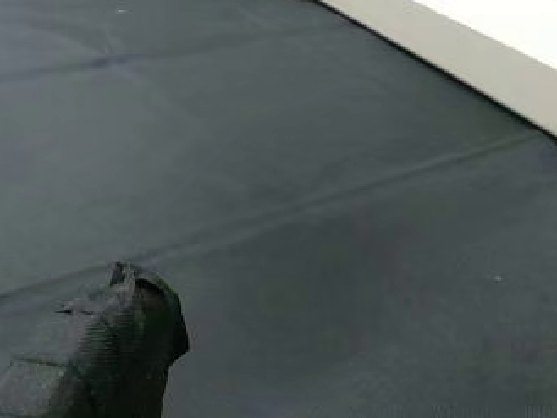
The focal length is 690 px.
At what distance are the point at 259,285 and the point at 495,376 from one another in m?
0.083

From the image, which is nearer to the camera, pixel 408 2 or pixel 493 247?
pixel 493 247

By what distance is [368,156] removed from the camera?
0.320m

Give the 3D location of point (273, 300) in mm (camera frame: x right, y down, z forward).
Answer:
(-1, 30, 230)

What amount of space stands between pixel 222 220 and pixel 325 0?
0.327m

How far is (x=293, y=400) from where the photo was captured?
0.193 metres

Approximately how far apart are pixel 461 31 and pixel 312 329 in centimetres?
26.2

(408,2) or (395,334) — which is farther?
(408,2)

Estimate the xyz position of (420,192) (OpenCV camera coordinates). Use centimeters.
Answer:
(6.2, -0.7, 29.3)

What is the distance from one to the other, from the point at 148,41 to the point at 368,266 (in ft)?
0.853

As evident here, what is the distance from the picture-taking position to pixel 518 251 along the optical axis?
0.256m

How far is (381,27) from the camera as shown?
18.96 inches

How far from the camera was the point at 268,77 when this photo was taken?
1.311ft

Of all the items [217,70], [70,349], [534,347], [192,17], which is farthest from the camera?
[192,17]

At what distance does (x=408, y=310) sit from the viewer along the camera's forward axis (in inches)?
8.89

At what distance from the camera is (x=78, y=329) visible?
0.081 meters

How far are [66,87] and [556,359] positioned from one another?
28.4 centimetres

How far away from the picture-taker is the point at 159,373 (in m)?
0.096

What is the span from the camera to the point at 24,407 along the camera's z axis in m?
0.068

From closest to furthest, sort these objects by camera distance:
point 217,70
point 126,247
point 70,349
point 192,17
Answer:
1. point 70,349
2. point 126,247
3. point 217,70
4. point 192,17

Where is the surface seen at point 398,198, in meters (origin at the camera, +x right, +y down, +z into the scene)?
(0.051, -0.004, 0.287)

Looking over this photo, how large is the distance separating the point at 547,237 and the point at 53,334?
227 mm

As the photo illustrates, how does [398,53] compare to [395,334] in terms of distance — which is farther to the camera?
[398,53]
